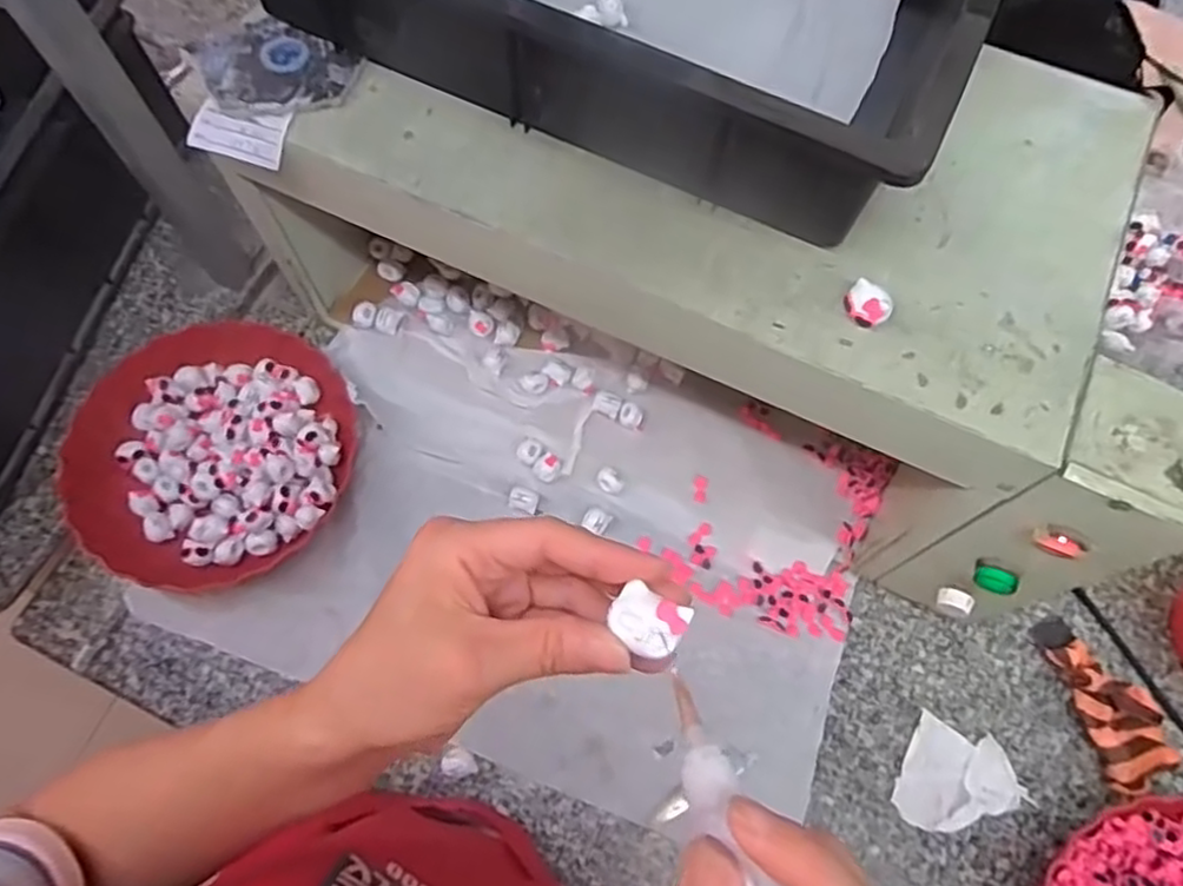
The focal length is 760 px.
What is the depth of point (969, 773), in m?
0.604
